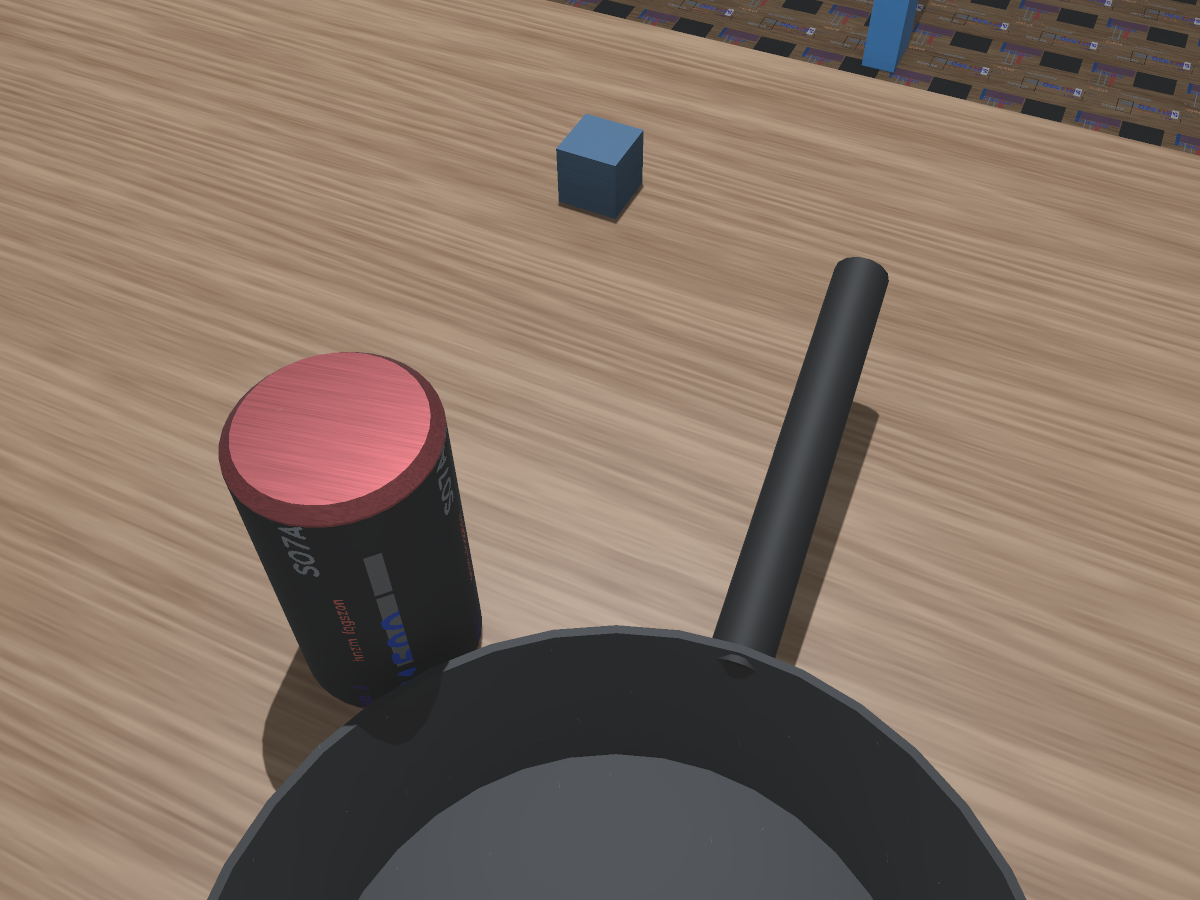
**Looking at this photo, what's the depth of the spot at (398, 437), in mm?**
320 millimeters

**Need the closer of the can located at (356, 518) and the cube located at (600, 165) to the camera.**
The can

**Judging by depth only, is the spot at (261, 868) nearer to the viewer than the spot at (590, 345)?**
Yes

**Say the depth of the spot at (206, 456). Use mm.**
473 millimeters

**Looking at this photo, what's the depth of the spot at (891, 668), in mm?**
407 millimeters

